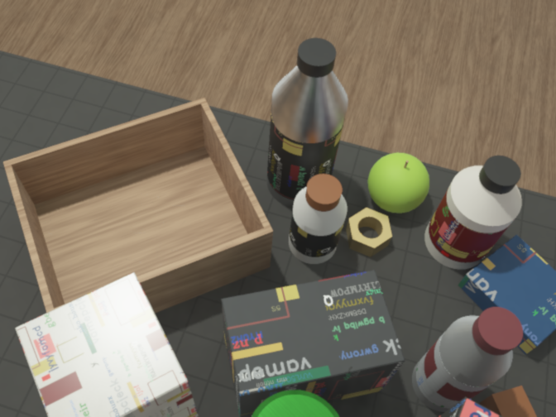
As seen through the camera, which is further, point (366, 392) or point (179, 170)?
point (179, 170)

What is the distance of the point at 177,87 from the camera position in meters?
1.72

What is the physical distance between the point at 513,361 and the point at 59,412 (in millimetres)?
404

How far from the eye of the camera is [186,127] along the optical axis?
23.94 inches

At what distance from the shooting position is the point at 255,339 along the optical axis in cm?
45.2

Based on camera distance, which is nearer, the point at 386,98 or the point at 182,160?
the point at 182,160

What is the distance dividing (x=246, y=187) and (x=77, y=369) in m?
0.26

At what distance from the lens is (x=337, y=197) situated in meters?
0.51

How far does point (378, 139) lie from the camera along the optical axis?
1662 mm

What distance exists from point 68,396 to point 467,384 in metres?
0.28

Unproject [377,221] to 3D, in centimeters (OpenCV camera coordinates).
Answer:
(9.7, 1.2, 59.6)

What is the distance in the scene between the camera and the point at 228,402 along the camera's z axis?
0.52 m

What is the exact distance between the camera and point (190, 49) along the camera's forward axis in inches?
70.66

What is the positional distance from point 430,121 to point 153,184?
1.23 metres

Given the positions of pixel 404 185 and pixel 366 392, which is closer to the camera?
pixel 366 392

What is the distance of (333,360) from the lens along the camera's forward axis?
0.45 m

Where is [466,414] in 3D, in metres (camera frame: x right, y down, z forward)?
(0.105, 0.115, 0.341)
